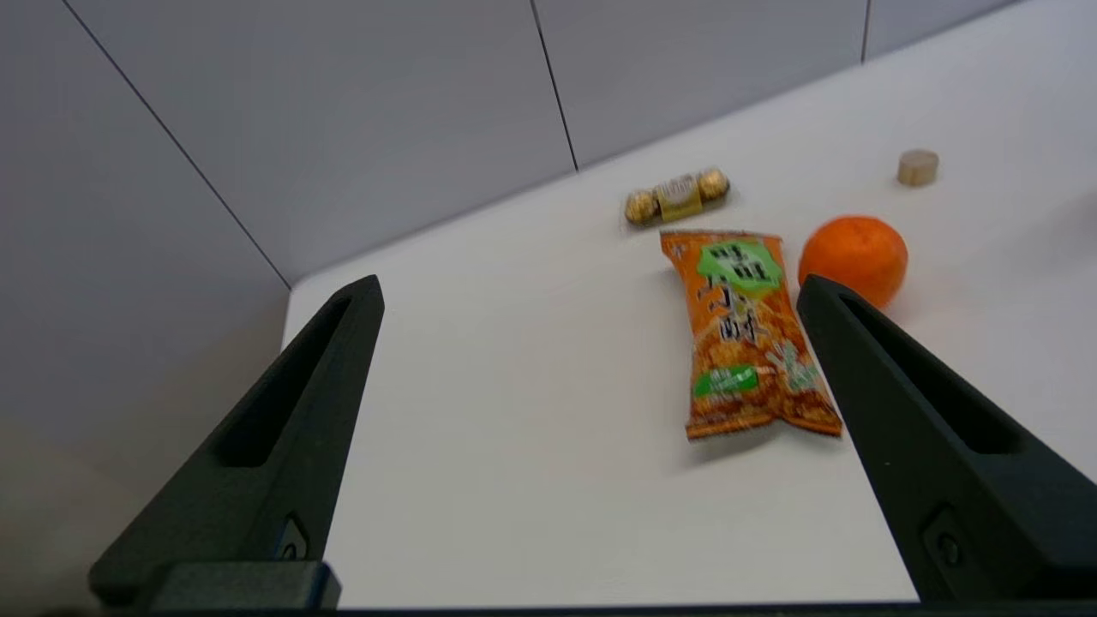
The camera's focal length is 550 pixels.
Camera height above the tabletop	35.8 cm.
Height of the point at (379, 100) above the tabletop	16.7 cm.
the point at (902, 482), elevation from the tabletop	26.7 cm.
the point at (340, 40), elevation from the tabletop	23.2 cm.
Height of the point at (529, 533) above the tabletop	0.0 cm.
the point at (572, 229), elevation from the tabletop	0.0 cm.
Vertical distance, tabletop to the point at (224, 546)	30.7 cm.
